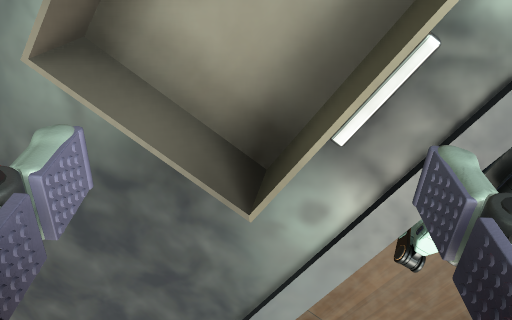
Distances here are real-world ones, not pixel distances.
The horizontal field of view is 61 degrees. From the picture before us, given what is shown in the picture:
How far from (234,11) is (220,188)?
87mm

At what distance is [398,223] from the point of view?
274 mm

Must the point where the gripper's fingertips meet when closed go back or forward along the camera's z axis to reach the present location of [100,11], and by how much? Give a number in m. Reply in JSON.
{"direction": "forward", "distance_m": 0.087}

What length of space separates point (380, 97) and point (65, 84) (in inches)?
5.52

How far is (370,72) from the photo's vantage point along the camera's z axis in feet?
0.593

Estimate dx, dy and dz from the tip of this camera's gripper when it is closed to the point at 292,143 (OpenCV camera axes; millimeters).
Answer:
(20, -10, 93)

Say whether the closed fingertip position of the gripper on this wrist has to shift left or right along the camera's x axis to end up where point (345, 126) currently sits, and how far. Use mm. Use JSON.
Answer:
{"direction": "right", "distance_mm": 39}

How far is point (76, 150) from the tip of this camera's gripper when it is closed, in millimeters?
54

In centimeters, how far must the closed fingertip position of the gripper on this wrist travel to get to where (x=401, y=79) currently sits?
7.6

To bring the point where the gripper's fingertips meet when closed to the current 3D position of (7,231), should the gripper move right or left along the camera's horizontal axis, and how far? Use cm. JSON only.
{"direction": "left", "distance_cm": 5.5}

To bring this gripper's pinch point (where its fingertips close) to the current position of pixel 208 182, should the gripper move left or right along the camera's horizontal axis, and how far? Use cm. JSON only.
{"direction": "left", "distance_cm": 2.3}

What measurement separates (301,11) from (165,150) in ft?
0.303

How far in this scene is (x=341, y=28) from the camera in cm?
20.6

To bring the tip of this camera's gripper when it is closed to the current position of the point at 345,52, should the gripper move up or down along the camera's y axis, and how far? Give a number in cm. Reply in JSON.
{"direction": "up", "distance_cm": 5.3}

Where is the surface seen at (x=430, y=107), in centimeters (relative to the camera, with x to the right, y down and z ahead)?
(9.8, -2.9, 24.4)

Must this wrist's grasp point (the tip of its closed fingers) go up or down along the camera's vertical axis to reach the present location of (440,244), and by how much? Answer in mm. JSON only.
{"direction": "down", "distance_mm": 23}

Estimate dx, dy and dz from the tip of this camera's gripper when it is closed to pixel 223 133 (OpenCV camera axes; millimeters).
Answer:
(-18, -16, 106)

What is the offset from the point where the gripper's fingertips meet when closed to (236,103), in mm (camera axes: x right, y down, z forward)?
(-10, -32, 95)

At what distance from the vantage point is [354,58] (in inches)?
8.31

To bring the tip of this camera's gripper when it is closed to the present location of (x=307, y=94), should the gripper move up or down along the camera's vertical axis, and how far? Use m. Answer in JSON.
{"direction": "up", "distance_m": 0.035}
